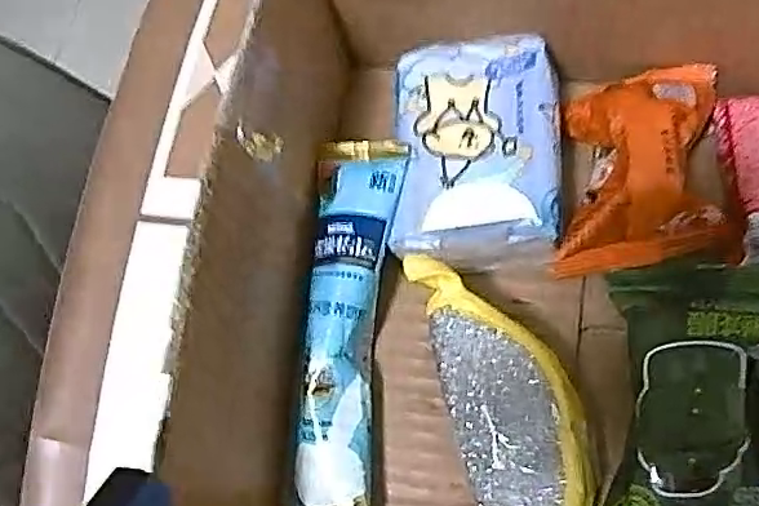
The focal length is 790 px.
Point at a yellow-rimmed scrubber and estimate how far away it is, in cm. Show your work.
Position in the image: (506, 440)
Endpoints: (452, 431), (577, 394)
Size in pixels = sqrt((577 - 452)**2 + (431 - 394)**2) = 130 px
Physical size ~ 4.7 cm
Depth = focal length * physical size / size in pixels = 790 * 4.7 / 130 = 28.6 cm
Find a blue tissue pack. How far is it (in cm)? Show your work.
Position in the image: (480, 156)
Endpoints: (407, 151), (560, 151)
Size in pixels = 560 - 407 = 153 px
Physical size ~ 6.2 cm
Depth = focal length * physical size / size in pixels = 790 * 6.2 / 153 = 32.0 cm
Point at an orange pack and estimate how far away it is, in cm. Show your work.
Position in the image: (635, 169)
Endpoints: (625, 77), (643, 266)
Size in pixels = sqrt((643 - 625)**2 + (266 - 77)**2) = 190 px
Physical size ~ 7.6 cm
Depth = focal length * physical size / size in pixels = 790 * 7.6 / 190 = 31.6 cm
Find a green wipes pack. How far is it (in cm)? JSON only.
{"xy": [693, 414], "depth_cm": 26.9}
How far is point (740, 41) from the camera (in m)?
0.31
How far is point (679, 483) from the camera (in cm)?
26.6
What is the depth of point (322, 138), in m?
0.33
